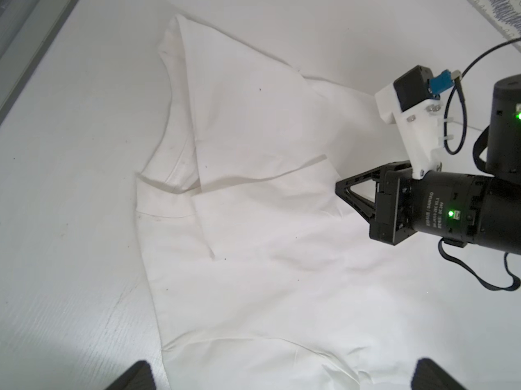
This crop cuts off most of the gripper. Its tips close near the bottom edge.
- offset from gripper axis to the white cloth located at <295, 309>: right: 1.5 cm and down: 15.8 cm
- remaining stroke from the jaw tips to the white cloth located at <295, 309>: 19.3 cm
